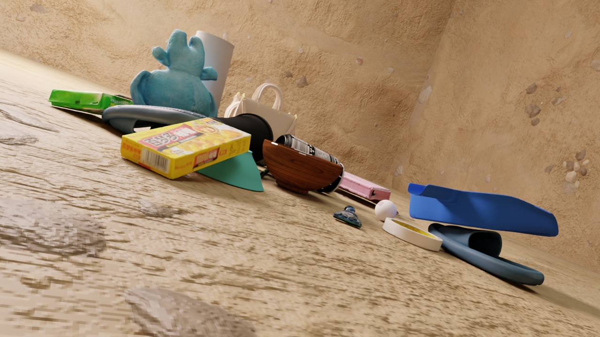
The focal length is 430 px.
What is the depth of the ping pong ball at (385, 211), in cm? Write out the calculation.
Opposite edges: (374, 210), (397, 210)
Real size ≈ 4.3 cm
Apparent size = 397 - 374 = 23 px
Distance = focal length × real size / apparent size = 430 × 4.3 / 23 = 80.4 cm
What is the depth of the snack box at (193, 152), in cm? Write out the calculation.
Opposite edges: (130, 161), (250, 134)
Real size ≈ 14.8 cm
Apparent size = √((250 - 130)² + (161 - 134)²) = 123 px
Distance = focal length × real size / apparent size = 430 × 14.8 / 123 = 51.7 cm
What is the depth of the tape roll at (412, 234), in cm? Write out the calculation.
Opposite edges: (383, 223), (441, 246)
Real size ≈ 9.9 cm
Apparent size = √((441 - 383)² + (246 - 223)²) = 62 px
Distance = focal length × real size / apparent size = 430 × 9.9 / 62 = 68.7 cm
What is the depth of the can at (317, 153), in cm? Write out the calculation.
Opposite edges: (285, 134), (333, 191)
Real size ≈ 15.5 cm
Apparent size = √((333 - 285)² + (191 - 134)²) = 75 px
Distance = focal length × real size / apparent size = 430 × 15.5 / 75 = 88.9 cm
